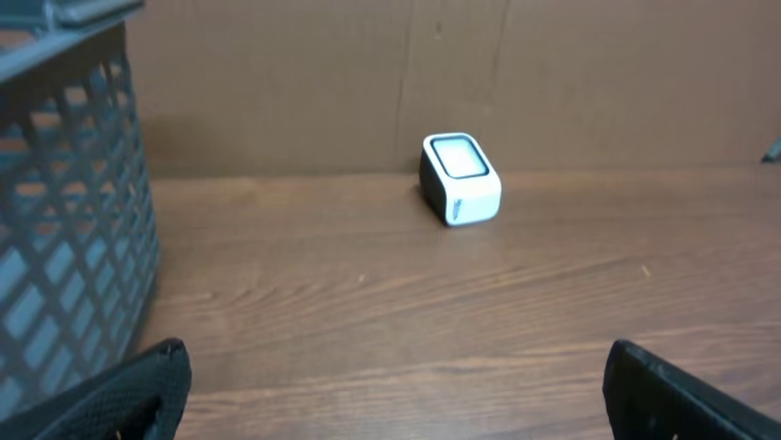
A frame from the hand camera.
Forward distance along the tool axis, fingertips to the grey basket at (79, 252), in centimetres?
13.8

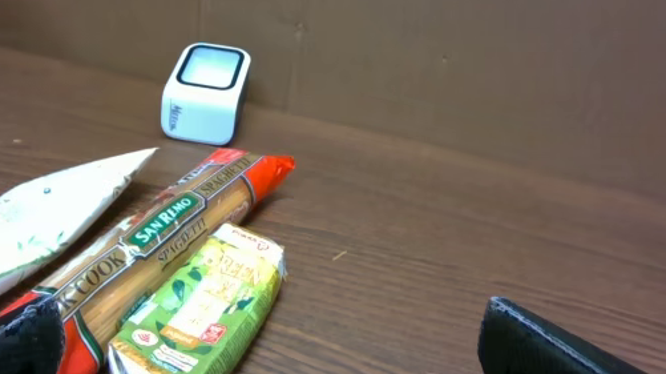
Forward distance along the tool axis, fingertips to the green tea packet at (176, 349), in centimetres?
10.4

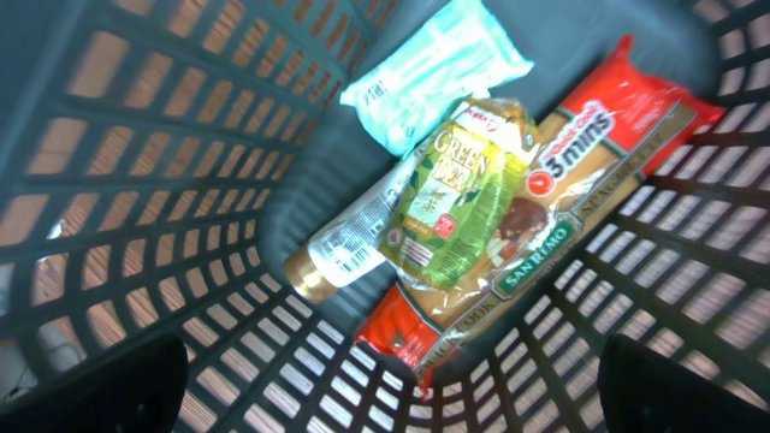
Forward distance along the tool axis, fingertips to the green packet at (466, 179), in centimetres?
18.8

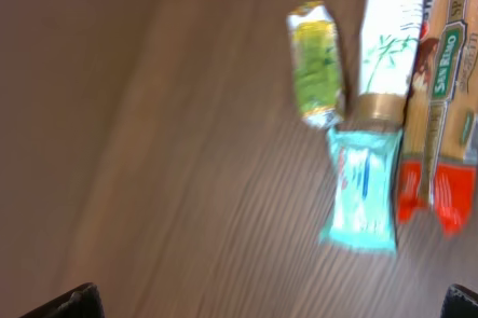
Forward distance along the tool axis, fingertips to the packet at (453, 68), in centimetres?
25.8

